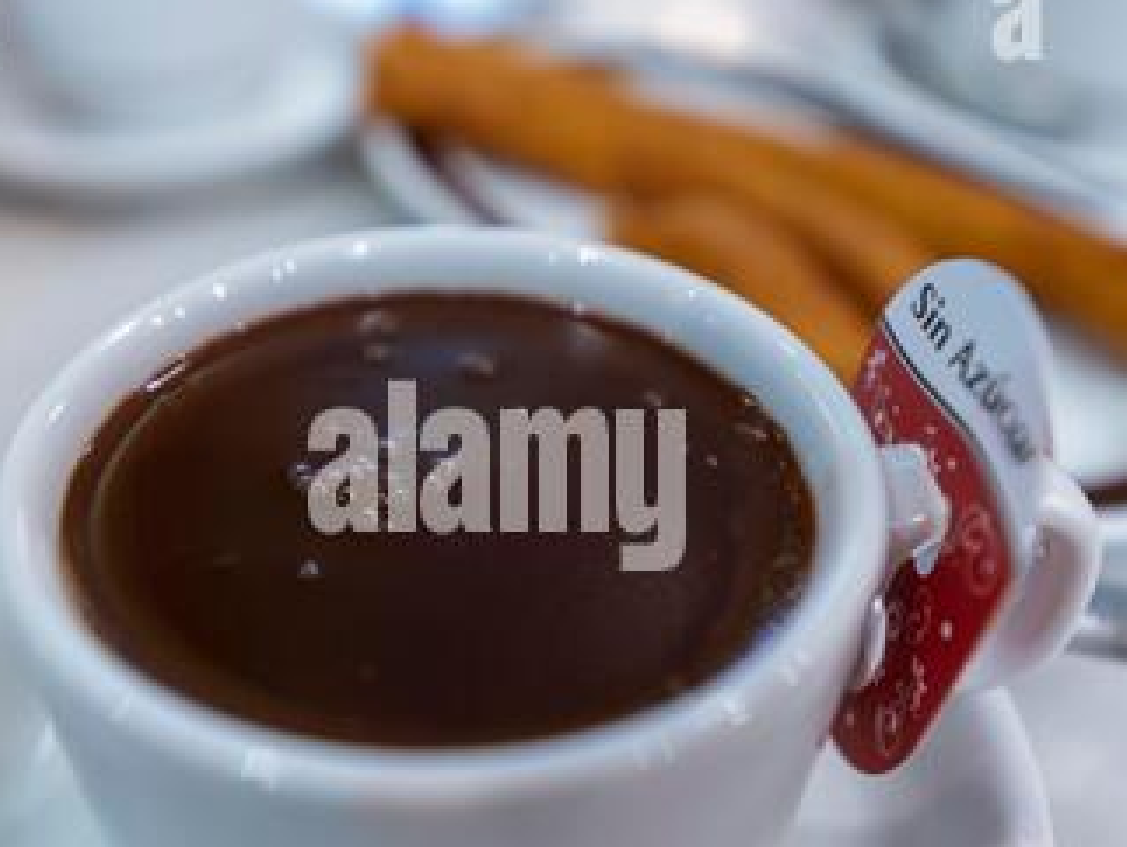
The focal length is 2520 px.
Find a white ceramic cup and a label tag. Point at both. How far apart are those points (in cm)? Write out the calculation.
White ceramic cup: pixel (470, 817), depth ≈ 24.7 cm
Label tag: pixel (981, 470), depth ≈ 26.3 cm
Gap across the image ≈ 6.3 cm
Depth gap = 26.3 − 24.7 = 1.6 cm
Total distance = √(gap across the image² + depth gap²) = √(6.3² + 1.6²) = 6.5 cm
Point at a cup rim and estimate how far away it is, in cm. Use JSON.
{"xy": [421, 768], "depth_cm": 24.6}
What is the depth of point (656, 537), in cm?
27.8
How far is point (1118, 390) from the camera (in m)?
0.402
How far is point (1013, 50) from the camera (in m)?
0.464
